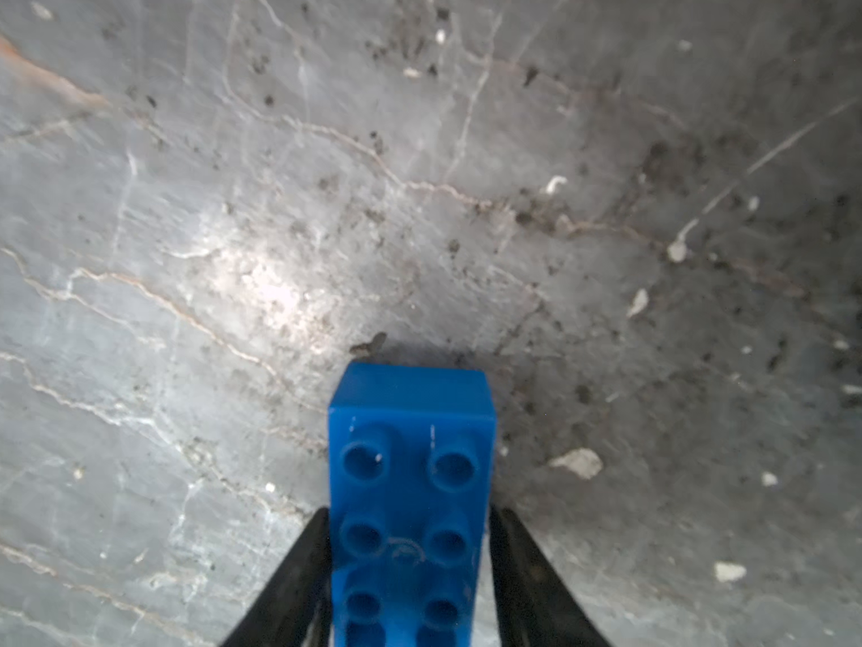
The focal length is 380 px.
### Robot: what's my move to the long blue lego brick at [407, 437] in my own frame, on all axes? Round it.
left 0 cm; up 3 cm; back 1 cm

